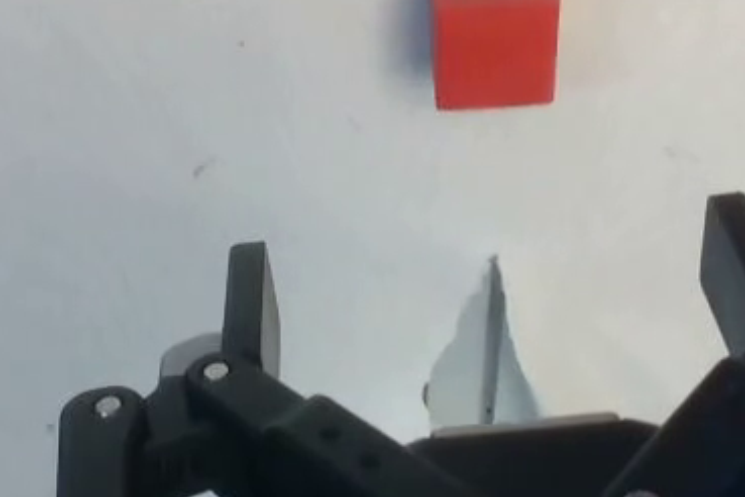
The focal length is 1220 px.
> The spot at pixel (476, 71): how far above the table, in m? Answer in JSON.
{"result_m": 0.050}
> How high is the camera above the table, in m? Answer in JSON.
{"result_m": 0.504}
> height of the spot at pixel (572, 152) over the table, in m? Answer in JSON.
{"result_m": 0.000}
